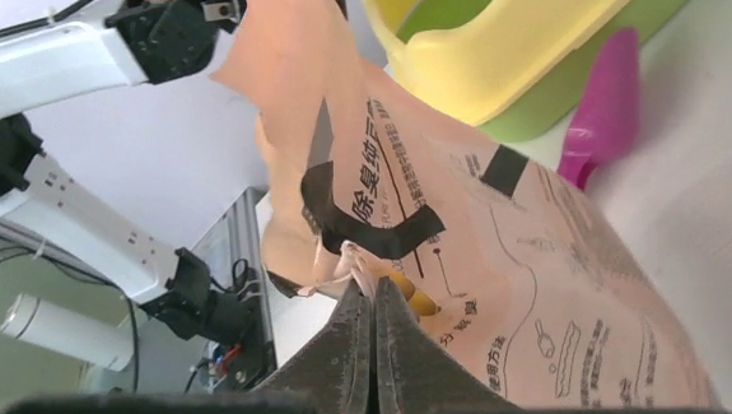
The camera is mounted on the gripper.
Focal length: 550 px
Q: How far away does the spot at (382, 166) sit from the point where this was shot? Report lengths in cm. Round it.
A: approx. 16 cm
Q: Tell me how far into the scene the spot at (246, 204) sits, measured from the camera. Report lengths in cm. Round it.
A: approx. 97 cm
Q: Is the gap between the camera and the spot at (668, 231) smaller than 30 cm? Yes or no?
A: no
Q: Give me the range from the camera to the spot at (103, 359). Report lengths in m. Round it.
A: approx. 0.97 m
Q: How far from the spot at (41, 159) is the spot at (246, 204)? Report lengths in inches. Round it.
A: approx. 17 in
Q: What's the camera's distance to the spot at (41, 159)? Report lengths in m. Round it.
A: approx. 0.54 m
